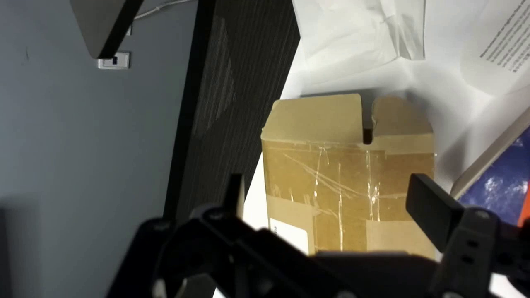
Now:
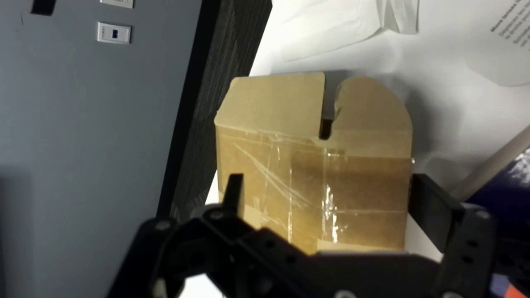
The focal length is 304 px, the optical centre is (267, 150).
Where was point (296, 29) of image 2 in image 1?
[323, 58]
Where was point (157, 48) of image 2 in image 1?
[154, 70]
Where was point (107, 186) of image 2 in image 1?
[111, 209]
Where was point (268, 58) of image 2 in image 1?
[298, 82]
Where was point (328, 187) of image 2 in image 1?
[372, 179]
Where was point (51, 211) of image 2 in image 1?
[58, 237]
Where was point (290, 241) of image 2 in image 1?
[343, 225]
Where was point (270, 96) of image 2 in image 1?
[314, 114]
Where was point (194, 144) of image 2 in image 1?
[194, 160]
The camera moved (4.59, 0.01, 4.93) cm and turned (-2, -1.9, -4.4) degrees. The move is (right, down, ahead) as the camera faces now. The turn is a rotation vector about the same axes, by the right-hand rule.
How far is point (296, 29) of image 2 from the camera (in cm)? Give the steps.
In image 1: (323, 58)
Lens distortion: small
With the camera's turn undone = (323, 58) rotated by (2, 1.9, 4.4) degrees = (342, 51)
Disparity in x = 342 - 296 = 46 px
Pixels from centre = 342 - 267 = 75 px
Depth = (focal length * move right - pixels from centre * move ahead) / disparity = (304 * 4.59 - 75 * 4.93) / 46 = (1395.36 - 369.75) / 46 = 1025.61 / 46 = 22.3 cm
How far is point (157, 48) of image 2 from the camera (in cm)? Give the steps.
In image 1: (154, 70)
Lens distortion: small
With the camera's turn undone = (154, 70) rotated by (2, 1.9, 4.4) degrees = (171, 51)
Disparity in x = 171 - 157 = 14 px
Pixels from centre = 171 - 267 = -96 px
Depth = (focal length * move right - pixels from centre * move ahead) / disparity = (304 * 4.59 - (-96) * 4.93) / 14 = (1395.36 - (-473.28)) / 14 = 1868.64 / 14 = 133.5 cm
